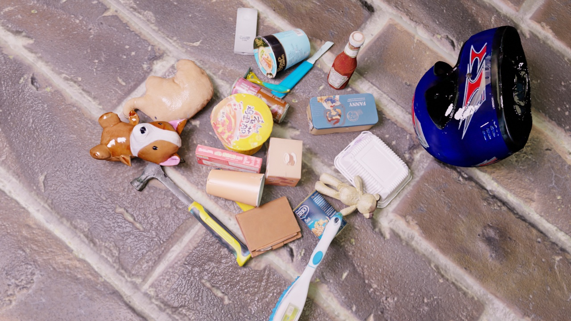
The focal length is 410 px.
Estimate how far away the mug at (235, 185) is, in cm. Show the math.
Opposite edges: (206, 180), (262, 191)
Real span across the view: about 13.1 cm
Span in the image = sqrt((262 - 206)^2 + (191 - 180)^2) = 57 px
Depth = focal length * real span / span in the image = 410 * 13.1 / 57 = 94.2 cm
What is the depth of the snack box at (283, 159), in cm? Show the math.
Opposite edges: (284, 138), (284, 186)
Real span across the view: about 11.3 cm
Span in the image = 186 - 138 = 48 px
Depth = focal length * real span / span in the image = 410 * 11.3 / 48 = 96.5 cm
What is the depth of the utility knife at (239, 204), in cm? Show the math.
Opposite edges: (216, 168), (251, 209)
Real span across the view: about 12.9 cm
Span in the image = sqrt((251 - 216)^2 + (209 - 168)^2) = 54 px
Depth = focal length * real span / span in the image = 410 * 12.9 / 54 = 97.9 cm
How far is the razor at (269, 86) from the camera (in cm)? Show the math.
Opposite edges: (247, 71), (286, 93)
Real span across the view: about 11.5 cm
Span in the image = sqrt((286 - 247)^2 + (93 - 71)^2) = 45 px
Depth = focal length * real span / span in the image = 410 * 11.5 / 45 = 104.8 cm
